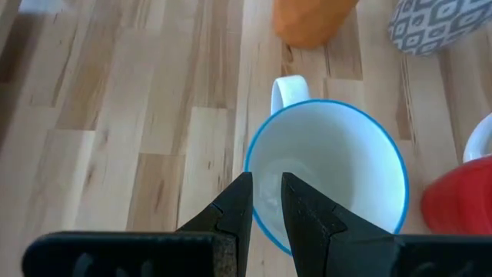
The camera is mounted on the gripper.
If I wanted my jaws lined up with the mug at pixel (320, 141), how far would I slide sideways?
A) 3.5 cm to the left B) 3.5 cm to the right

B

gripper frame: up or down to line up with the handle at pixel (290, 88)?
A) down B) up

B

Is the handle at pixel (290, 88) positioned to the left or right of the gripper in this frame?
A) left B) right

B

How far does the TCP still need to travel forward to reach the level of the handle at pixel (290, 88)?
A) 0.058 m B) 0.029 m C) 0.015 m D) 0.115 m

A

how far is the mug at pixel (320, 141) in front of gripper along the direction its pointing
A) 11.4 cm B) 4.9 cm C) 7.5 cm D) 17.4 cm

B

